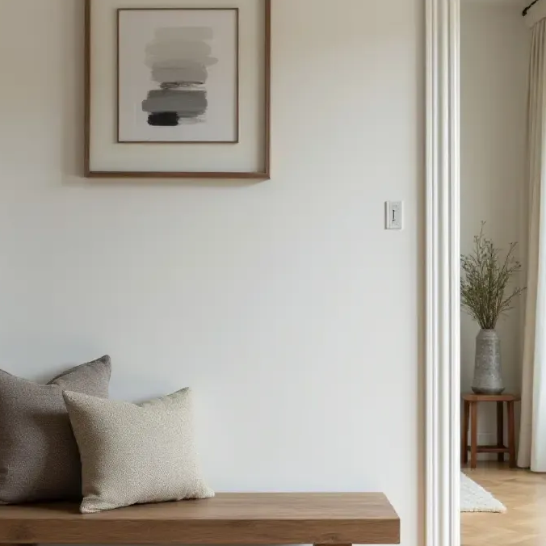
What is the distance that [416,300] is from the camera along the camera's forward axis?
3.02 metres

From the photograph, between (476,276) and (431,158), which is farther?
(476,276)

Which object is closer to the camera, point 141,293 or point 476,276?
point 141,293

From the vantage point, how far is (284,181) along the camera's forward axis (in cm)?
302

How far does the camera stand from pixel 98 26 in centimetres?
299

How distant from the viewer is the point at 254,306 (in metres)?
3.02

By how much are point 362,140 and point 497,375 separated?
9.22ft

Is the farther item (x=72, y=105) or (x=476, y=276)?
(x=476, y=276)

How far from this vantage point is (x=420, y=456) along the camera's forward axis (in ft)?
9.89

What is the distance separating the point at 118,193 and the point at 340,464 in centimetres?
115

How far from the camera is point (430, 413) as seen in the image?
2999mm

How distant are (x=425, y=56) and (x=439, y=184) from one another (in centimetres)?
42

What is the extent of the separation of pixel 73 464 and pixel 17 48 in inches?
53.1

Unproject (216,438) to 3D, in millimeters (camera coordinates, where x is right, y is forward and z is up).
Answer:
(-184, 3019, -542)

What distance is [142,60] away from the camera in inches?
118

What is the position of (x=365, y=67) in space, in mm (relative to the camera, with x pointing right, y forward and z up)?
(303, 3014, 673)

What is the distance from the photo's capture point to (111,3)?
9.78ft

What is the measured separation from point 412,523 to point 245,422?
637mm

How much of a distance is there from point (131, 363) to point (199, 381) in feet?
0.76

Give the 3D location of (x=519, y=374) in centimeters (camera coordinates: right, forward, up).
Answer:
(154, 577, -63)

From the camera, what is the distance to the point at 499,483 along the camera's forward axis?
16.1 ft
